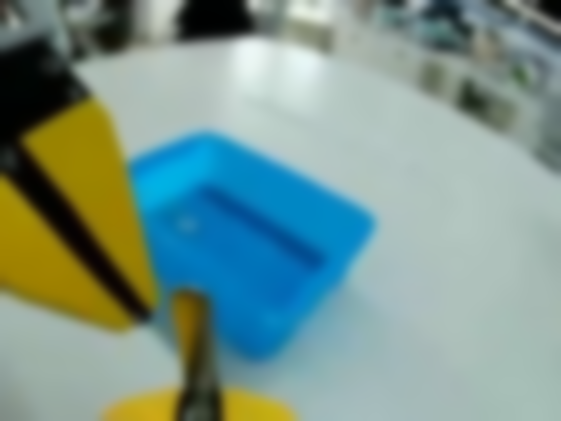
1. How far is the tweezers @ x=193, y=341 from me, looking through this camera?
81 millimetres.
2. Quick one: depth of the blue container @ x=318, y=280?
183 millimetres.
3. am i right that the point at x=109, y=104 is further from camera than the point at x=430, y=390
Yes.
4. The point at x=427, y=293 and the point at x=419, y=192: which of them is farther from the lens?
The point at x=419, y=192.
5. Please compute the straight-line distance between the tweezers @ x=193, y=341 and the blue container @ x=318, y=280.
110 millimetres.
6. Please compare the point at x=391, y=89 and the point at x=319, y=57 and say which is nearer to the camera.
The point at x=391, y=89.
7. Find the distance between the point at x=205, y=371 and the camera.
86 millimetres.
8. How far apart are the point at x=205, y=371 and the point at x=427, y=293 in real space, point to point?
234 millimetres.
